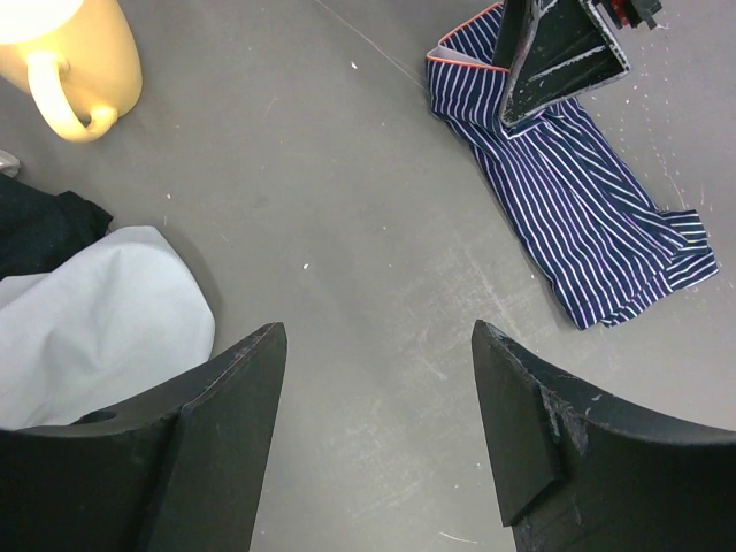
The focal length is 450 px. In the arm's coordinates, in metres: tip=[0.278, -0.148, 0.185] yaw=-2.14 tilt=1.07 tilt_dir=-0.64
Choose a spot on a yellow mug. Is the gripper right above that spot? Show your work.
Yellow mug: at (67, 51)
Spot straight below the gripper: (348, 350)
Gap right in the image ≈ -0.151 m
Gap up in the image ≈ 0.148 m
Image right, in the arm's axes = (cos(yaw), sin(yaw)) = (cos(-2.14), sin(-2.14)) = (-0.539, -0.842)
Image up, in the arm's axes = (-sin(yaw), cos(yaw)) = (0.842, -0.539)
Move = gap right × image right + gap up × image up = -0.151 × (-0.539, -0.842) + 0.148 × (0.842, -0.539) = (0.206, 0.047) m
New position = tip + move = (0.278, -0.148) + (0.206, 0.047) = (0.484, -0.101) m
Distance to move = √(0.206² + 0.047²) = 0.211 m
Lined up (within 0.02 m)? 0.211 ≥ 0.02, so no
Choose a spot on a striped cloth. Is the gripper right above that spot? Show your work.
Striped cloth: at (612, 253)
Spot straight below the gripper: (348, 350)
Gap right in the image ≈ 0.190 m
Gap up in the image ≈ 0.070 m
Image right, in the arm's axes = (cos(yaw), sin(yaw)) = (cos(-2.14), sin(-2.14)) = (-0.539, -0.842)
Image up, in the arm's axes = (-sin(yaw), cos(yaw)) = (0.842, -0.539)
Move = gap right × image right + gap up × image up = 0.190 × (-0.539, -0.842) + 0.070 × (0.842, -0.539) = (-0.043, -0.198) m
New position = tip + move = (0.278, -0.148) + (-0.043, -0.198) = (0.235, -0.346) m
Distance to move = √((-0.043)² + (-0.198)²) = 0.203 m
Lined up (within 0.02 m)? 0.203 ≥ 0.02, so no
